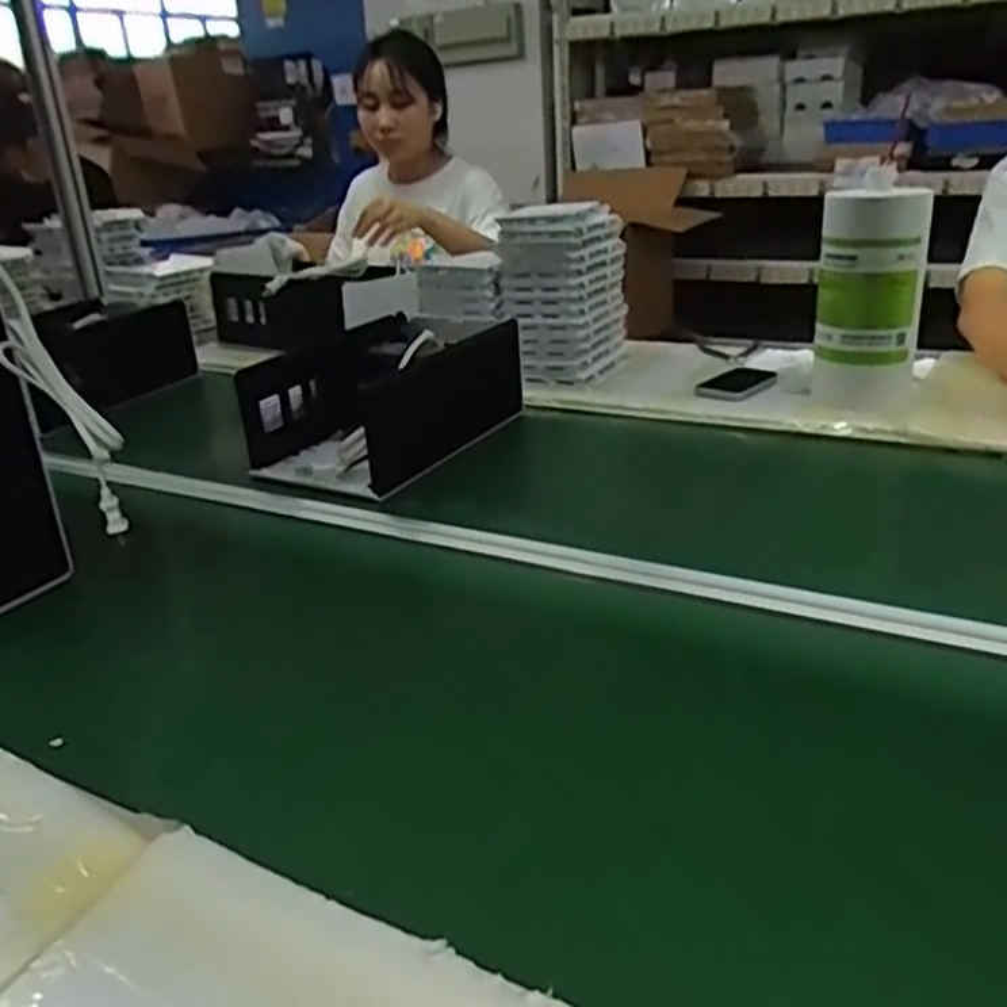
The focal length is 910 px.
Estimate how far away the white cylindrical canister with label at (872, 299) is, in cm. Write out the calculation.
Endpoints: (880, 189), (861, 408)
True size: about 27.7 cm
Size in the image = sqrt((880 - 861)^2 + (408 - 189)^2) = 220 px
Depth = focal length * true size / size in the image = 910 * 27.7 / 220 = 114.6 cm
